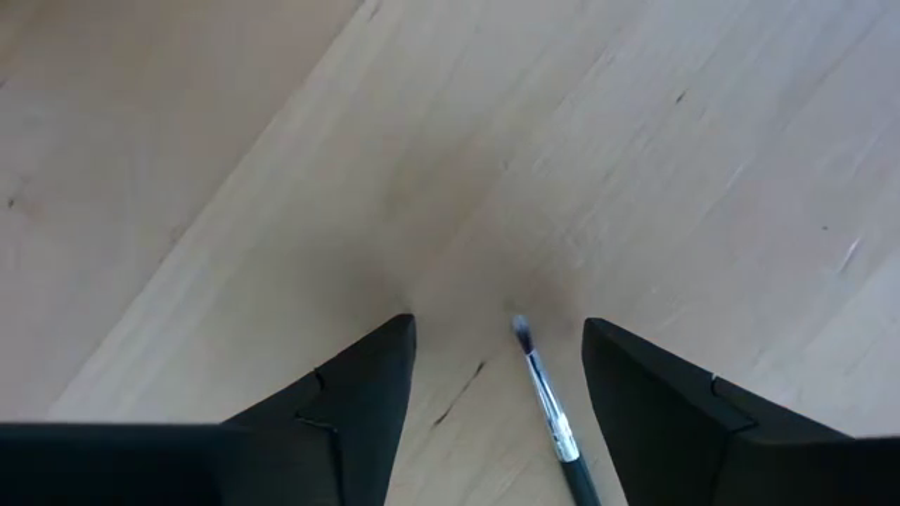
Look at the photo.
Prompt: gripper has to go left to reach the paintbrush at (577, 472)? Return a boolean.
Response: False

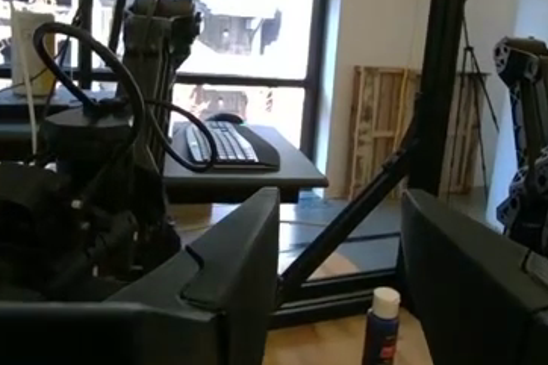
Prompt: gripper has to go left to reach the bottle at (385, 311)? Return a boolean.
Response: False

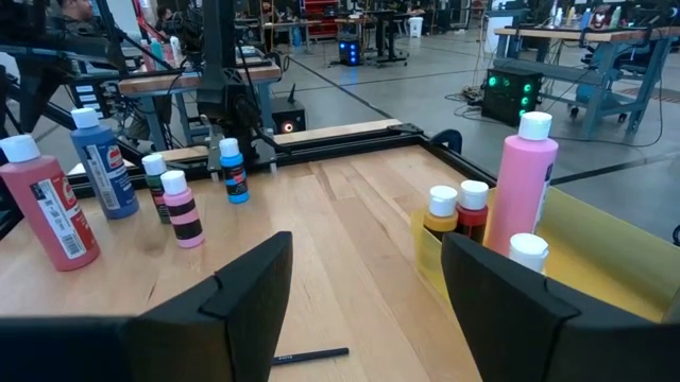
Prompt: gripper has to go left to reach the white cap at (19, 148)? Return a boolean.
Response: True

